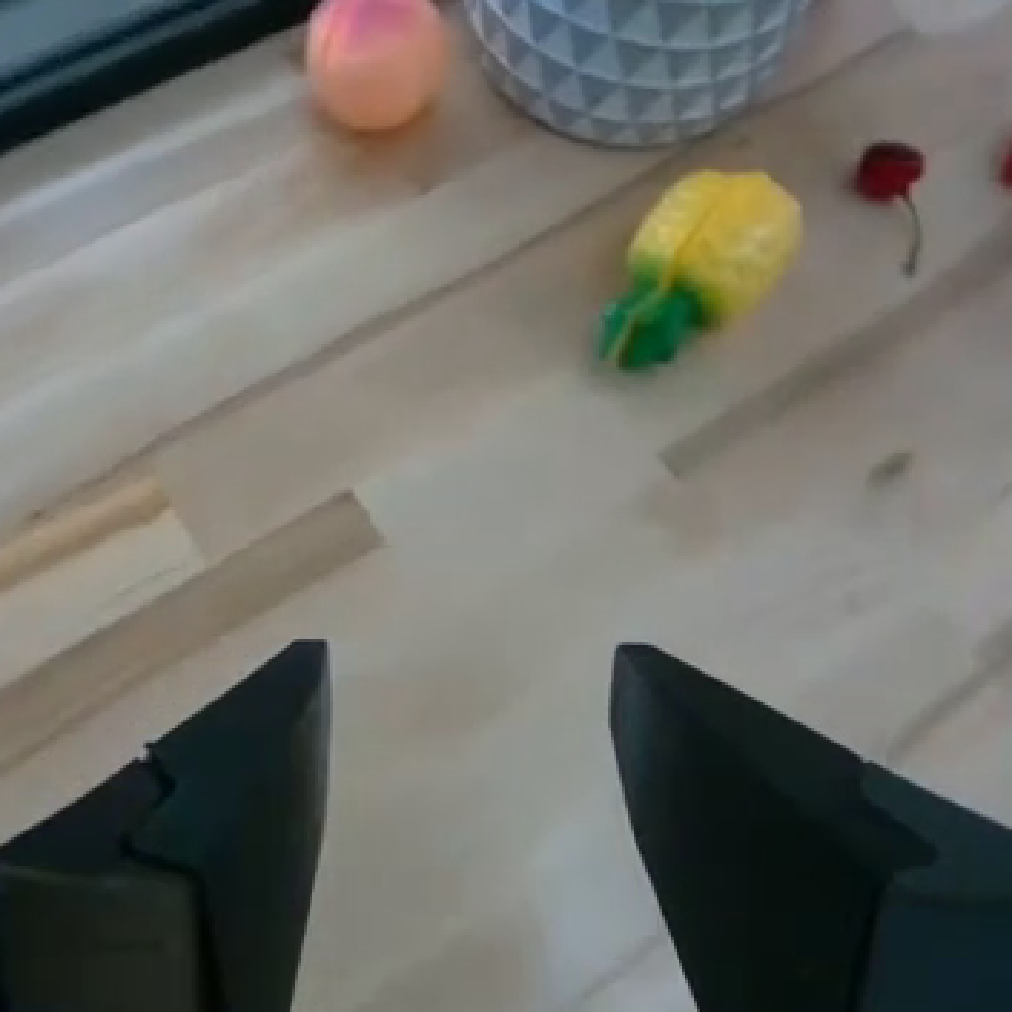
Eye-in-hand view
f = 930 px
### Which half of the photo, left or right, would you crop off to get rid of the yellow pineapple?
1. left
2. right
2

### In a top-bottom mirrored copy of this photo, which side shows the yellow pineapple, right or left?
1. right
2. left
1

